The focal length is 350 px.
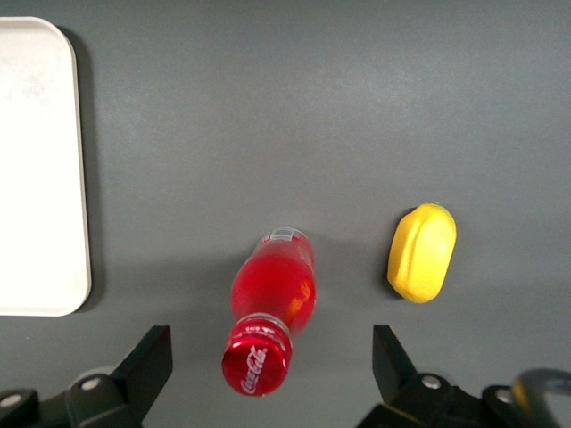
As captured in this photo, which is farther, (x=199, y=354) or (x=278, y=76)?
(x=199, y=354)

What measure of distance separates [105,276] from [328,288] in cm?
21.1

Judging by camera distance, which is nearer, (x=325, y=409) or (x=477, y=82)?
(x=477, y=82)

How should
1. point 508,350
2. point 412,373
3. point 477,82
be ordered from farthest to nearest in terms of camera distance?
point 508,350, point 477,82, point 412,373

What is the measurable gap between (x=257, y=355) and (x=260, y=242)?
0.553ft

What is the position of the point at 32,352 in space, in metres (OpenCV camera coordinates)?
(-0.254, 0.137, 0.336)

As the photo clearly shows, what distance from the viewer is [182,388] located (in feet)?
1.094

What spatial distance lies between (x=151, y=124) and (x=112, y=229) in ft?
0.341

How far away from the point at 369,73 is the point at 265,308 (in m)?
0.228

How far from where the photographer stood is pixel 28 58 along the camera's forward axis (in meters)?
0.302

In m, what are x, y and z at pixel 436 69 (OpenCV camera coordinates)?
(0.126, -0.124, 0.292)

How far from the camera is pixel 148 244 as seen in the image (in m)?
0.319

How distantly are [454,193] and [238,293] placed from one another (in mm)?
219

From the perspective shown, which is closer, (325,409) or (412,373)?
(412,373)

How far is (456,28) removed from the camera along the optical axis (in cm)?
28.8

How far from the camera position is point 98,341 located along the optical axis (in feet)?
1.088

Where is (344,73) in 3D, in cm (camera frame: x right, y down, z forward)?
(4.8, -12.2, 29.6)

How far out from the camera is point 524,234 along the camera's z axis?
305 millimetres

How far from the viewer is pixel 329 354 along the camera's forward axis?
324 millimetres

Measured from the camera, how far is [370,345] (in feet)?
1.054

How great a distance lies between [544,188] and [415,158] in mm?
117

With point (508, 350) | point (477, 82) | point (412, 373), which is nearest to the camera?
point (412, 373)

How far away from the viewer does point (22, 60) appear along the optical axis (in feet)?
0.992
